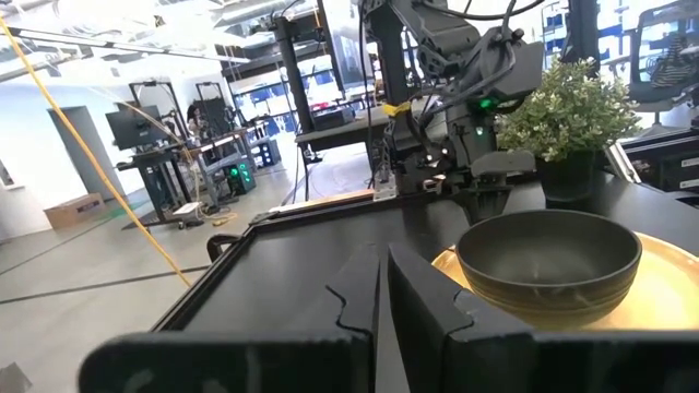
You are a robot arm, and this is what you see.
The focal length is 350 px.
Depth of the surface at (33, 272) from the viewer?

Roughly 407.2 cm

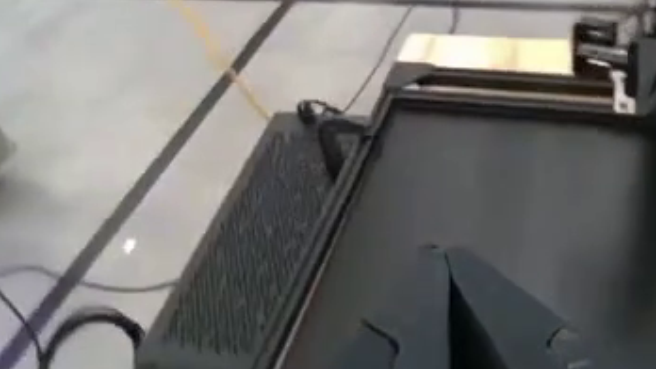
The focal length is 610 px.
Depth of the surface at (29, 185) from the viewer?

Roughly 232.5 cm

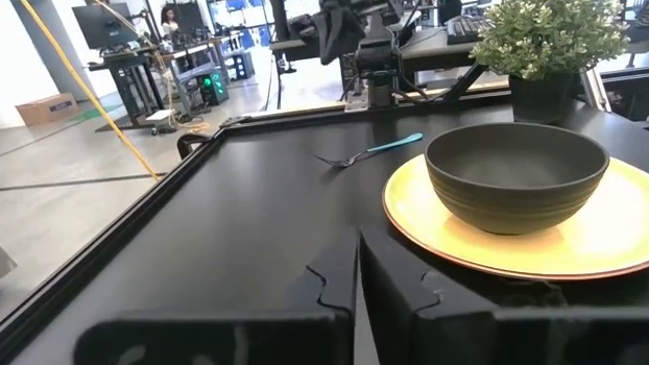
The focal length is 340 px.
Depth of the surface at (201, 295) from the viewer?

Roughly 33.5 cm

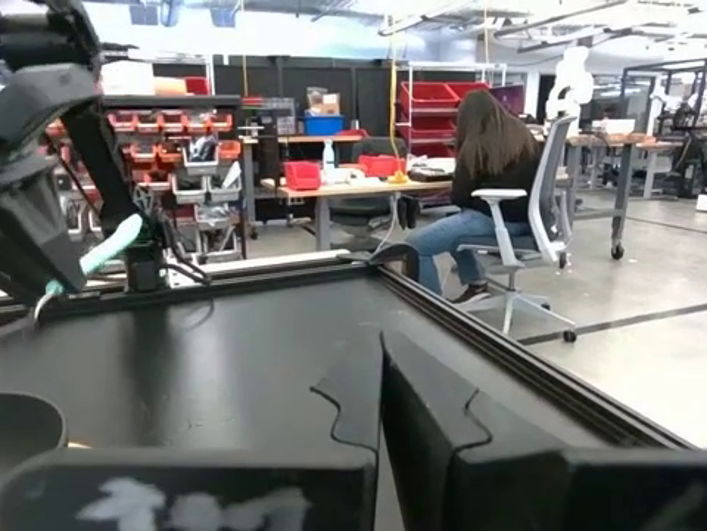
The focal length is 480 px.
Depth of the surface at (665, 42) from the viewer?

Roughly 509.0 cm

